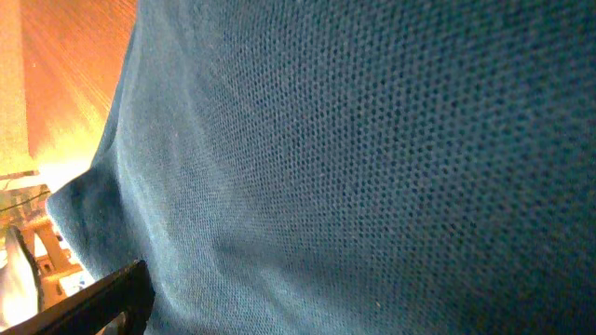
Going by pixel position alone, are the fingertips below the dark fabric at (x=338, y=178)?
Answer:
Yes.
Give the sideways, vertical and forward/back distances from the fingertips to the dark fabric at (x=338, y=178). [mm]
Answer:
Right 10 millimetres, up 41 millimetres, back 12 millimetres.
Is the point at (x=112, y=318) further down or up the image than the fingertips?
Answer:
Down.
